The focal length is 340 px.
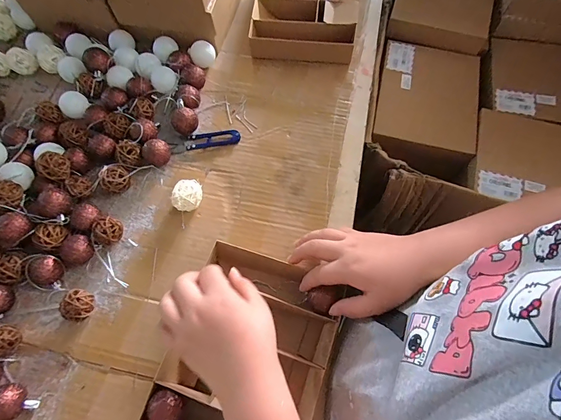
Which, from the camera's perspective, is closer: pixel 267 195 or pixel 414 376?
pixel 414 376

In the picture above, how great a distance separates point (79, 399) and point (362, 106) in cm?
53.8

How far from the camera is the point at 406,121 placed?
553mm

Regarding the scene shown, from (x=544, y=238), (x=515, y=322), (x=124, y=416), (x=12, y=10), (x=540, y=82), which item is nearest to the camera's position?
(x=515, y=322)

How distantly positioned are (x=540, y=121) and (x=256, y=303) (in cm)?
55.4

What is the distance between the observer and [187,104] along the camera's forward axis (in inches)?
19.45

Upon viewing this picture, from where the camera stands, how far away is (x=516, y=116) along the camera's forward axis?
21.86 inches

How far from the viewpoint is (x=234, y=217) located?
1.505 feet

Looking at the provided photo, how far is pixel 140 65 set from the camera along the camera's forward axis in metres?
0.52

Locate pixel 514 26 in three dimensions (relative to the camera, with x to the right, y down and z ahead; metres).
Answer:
(0.413, -0.324, 0.599)

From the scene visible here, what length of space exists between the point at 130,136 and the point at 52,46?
0.776ft

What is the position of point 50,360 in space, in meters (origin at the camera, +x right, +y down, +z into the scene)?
(-0.271, 0.178, 0.401)

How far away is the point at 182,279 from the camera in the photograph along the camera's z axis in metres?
0.32

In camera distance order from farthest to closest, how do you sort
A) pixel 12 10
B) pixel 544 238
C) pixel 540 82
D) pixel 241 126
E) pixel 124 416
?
1. pixel 540 82
2. pixel 12 10
3. pixel 241 126
4. pixel 124 416
5. pixel 544 238

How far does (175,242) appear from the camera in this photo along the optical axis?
0.45m

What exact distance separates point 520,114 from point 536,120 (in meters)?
0.03

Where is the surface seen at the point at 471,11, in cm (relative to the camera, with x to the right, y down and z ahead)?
(33.7, -35.1, 59.9)

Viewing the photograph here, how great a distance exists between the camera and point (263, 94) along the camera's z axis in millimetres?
540

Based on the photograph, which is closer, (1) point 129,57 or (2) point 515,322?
(2) point 515,322

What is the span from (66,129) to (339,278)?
43.1cm

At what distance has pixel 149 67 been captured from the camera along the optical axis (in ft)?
1.71

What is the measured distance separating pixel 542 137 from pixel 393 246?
38.3cm

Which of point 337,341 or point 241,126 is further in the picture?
point 241,126
